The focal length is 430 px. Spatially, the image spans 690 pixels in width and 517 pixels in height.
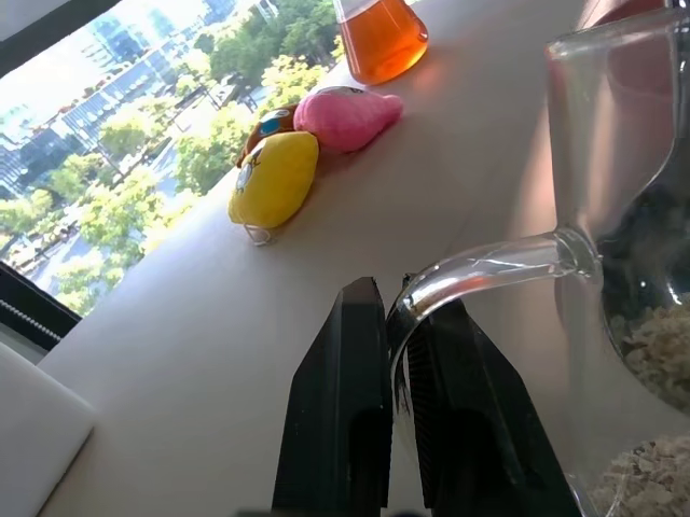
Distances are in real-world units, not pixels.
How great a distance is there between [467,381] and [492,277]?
0.023 meters

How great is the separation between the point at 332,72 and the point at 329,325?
0.568 metres

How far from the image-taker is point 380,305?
0.254ft

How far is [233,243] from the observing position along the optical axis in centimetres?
39.2

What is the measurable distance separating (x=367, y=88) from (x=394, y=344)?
47.0cm

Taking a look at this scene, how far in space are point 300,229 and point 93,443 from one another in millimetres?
209

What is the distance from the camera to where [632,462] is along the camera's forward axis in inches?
4.74

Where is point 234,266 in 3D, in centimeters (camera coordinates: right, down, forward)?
(-10.0, 0.9, 36.1)

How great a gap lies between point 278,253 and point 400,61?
269mm

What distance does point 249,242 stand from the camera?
378mm

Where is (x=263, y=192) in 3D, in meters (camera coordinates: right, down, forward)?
(-0.074, -0.052, 0.354)

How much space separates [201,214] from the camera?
19.63 inches

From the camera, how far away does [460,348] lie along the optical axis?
0.231 feet

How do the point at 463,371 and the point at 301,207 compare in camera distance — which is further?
the point at 301,207

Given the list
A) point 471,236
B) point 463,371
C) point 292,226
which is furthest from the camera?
point 292,226

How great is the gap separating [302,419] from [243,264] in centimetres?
30.6

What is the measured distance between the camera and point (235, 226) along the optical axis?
0.415m

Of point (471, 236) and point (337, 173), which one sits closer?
point (471, 236)

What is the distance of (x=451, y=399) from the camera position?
0.206ft

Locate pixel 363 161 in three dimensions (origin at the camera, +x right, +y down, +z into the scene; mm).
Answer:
(9, -83, 376)

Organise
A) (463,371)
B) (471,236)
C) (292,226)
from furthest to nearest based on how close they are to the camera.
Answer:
(292,226) → (471,236) → (463,371)

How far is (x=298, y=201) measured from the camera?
1.210ft

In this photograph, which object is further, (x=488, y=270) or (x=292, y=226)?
(x=292, y=226)
